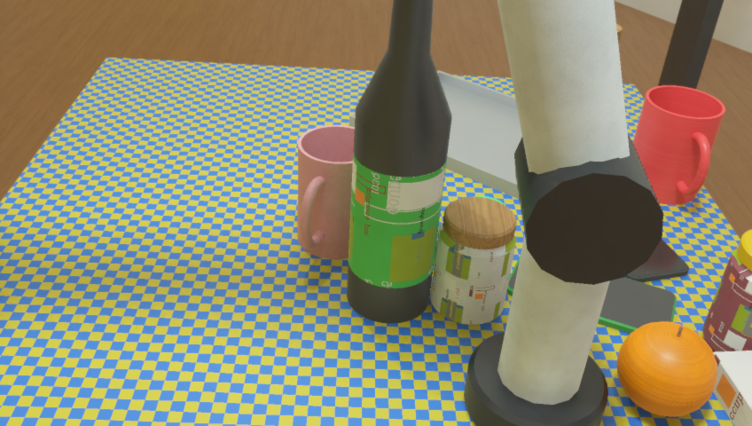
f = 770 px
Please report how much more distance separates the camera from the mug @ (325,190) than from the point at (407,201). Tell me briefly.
The gap is 100 mm.
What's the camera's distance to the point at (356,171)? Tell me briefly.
Roughly 613 mm from the viewpoint.
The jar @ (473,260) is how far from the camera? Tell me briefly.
It's 632 mm away.
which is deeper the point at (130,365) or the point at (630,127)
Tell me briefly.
That would be the point at (630,127).
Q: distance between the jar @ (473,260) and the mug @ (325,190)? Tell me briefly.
About 157 mm, straight-line.
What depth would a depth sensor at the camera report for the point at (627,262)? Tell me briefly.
The camera is 468 mm from the point at (627,262).
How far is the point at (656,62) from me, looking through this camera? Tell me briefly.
It's 3060 mm away.
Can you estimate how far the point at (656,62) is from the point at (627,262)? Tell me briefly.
Somewhere around 2836 mm.
